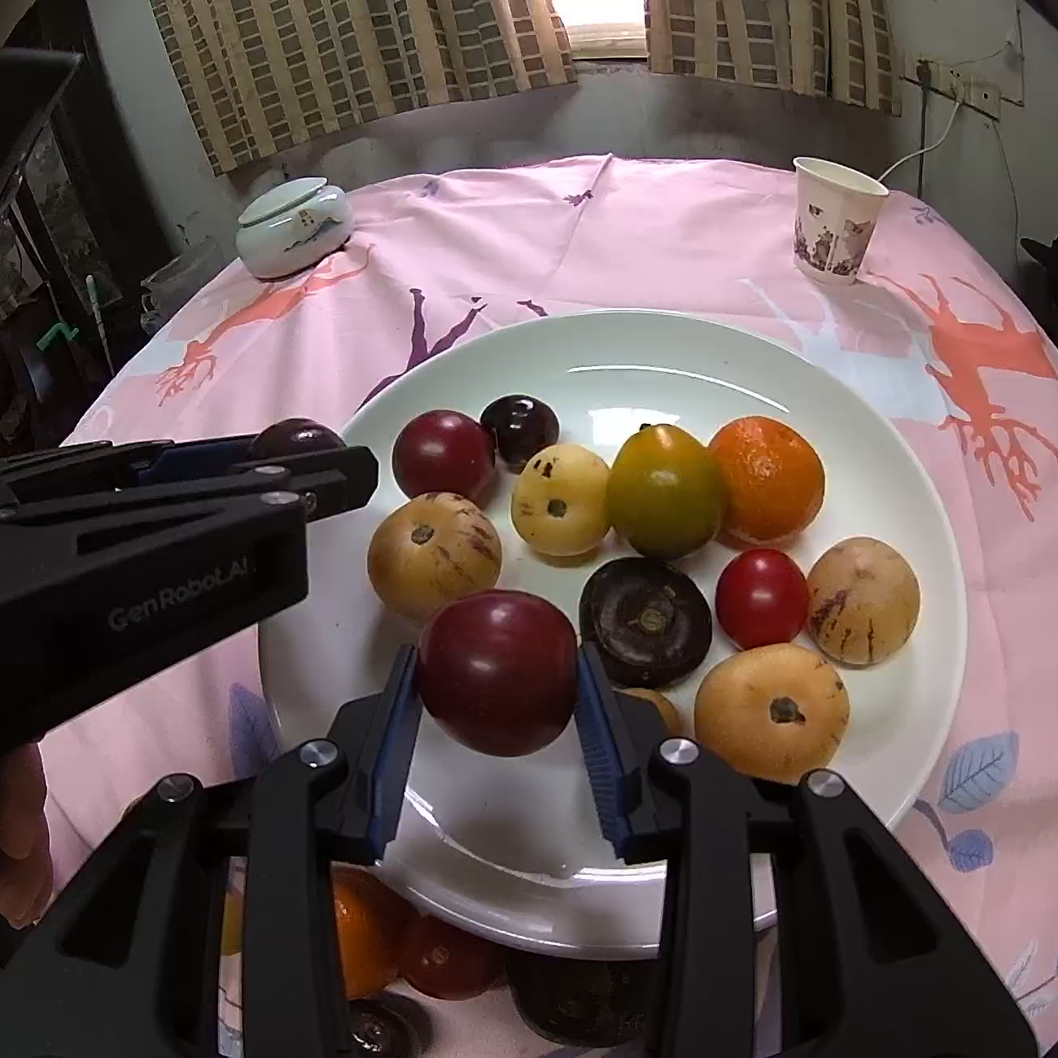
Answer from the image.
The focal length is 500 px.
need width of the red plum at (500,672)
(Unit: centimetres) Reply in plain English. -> Roughly 3.5 centimeters.
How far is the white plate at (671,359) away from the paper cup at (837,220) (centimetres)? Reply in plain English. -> roughly 19.1 centimeters
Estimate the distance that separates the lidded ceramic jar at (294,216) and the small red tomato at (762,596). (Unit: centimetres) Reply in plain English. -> Just about 52.2 centimeters.
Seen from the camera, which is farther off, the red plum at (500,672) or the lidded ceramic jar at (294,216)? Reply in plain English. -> The lidded ceramic jar is further.
